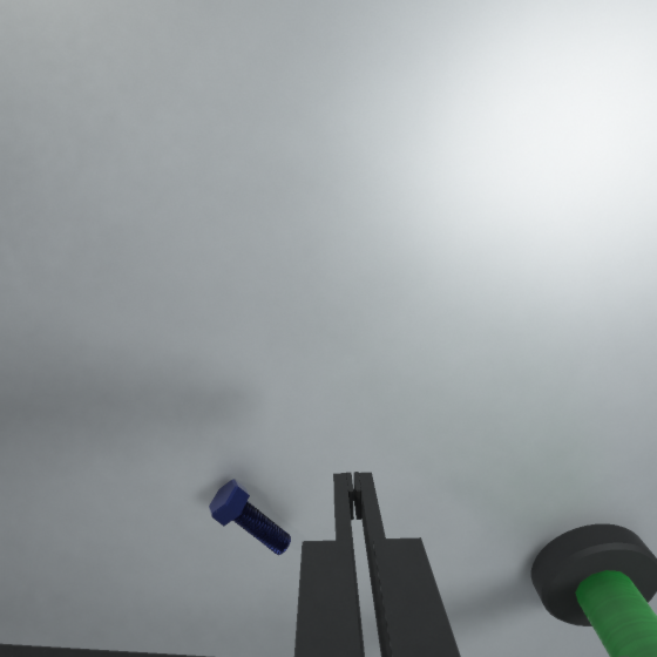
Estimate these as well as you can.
The distance from the camera to the bolt seen at (248, 516) is 28.7 centimetres.
The direct distance between the point at (553, 101) and the point at (33, 421) works out to 35.6 centimetres.
The range from the camera to the point at (224, 325) is 25.3 centimetres.
For the point at (440, 449) versus the point at (224, 236), the deeper object is the point at (440, 449).
